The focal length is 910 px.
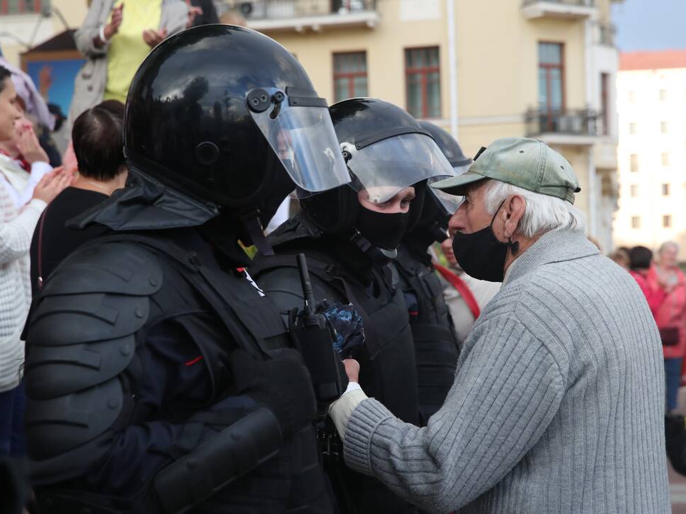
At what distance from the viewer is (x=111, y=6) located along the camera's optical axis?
511 centimetres

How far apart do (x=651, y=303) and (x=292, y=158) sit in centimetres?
736

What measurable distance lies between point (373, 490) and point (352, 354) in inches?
16.0

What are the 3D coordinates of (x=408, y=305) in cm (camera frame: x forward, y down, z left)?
(347, 18, -25)

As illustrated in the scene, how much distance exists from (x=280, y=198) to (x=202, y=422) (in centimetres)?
63

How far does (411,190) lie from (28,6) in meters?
22.8

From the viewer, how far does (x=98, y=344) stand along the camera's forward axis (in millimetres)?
1709

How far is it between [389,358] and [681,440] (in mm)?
2792

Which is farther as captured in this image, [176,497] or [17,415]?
[17,415]

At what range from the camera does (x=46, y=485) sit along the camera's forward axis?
1682mm

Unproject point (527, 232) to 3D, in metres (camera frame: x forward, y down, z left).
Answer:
(2.44, -0.07, -0.50)

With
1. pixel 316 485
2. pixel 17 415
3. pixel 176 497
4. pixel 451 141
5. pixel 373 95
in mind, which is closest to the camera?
pixel 176 497

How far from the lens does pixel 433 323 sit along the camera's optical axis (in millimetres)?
3514

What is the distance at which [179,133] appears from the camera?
2.04 meters

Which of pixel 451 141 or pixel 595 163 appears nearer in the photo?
pixel 451 141

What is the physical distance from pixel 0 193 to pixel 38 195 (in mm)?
201

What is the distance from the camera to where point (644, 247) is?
871cm

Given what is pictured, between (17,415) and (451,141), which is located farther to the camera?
(451,141)

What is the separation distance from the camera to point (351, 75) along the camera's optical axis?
80.6ft

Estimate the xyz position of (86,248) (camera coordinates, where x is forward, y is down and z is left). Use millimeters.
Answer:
(1905, -17, 531)

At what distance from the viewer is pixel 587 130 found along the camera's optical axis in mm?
24723

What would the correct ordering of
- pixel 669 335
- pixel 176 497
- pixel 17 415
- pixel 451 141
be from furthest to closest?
pixel 669 335, pixel 451 141, pixel 17 415, pixel 176 497

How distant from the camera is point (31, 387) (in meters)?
1.70
